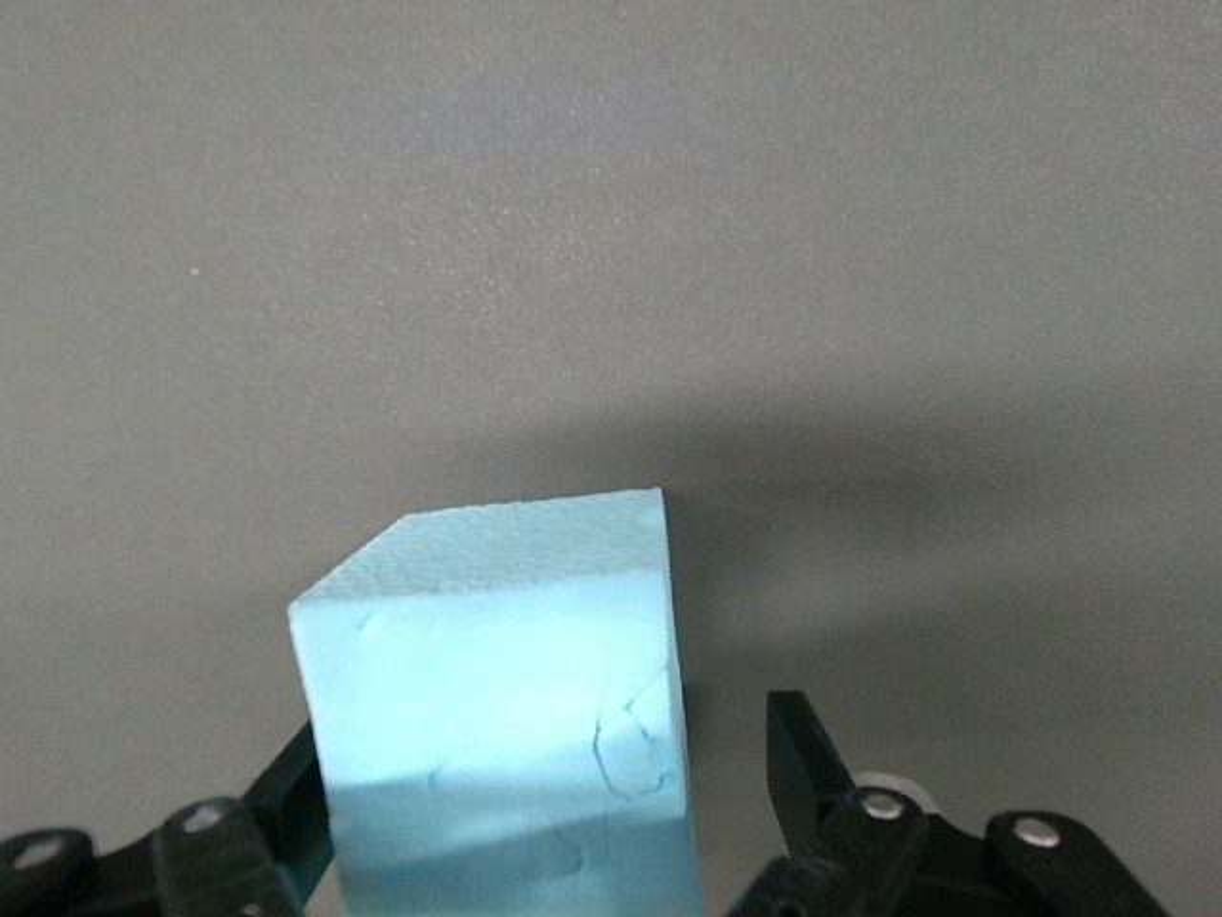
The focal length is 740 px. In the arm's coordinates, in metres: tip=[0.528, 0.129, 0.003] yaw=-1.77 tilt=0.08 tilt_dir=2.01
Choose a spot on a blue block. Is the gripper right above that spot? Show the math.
Blue block: at (489, 663)
Spot straight below the gripper: (576, 723)
Gap right in the picture ~ -0.002 m
Gap up in the picture ~ 0.044 m
Picture right, in the arm's axes = (cos(yaw), sin(yaw)) = (cos(-1.77), sin(-1.77)) = (-0.198, -0.980)
Picture up, in the arm's axes = (-sin(yaw), cos(yaw)) = (0.980, -0.198)
Move = gap right * picture right + gap up * picture up = -0.002 * (-0.198, -0.980) + 0.044 * (0.980, -0.198) = (0.044, -0.007) m
Target = tip + move = (0.528, 0.129) + (0.044, -0.007) = (0.572, 0.122) m
Length of the move = sqrt(0.044**2 + (-0.007)**2) = 0.045 m
Lined up (within 0.02 m)? 0.045 >= 0.02, so no
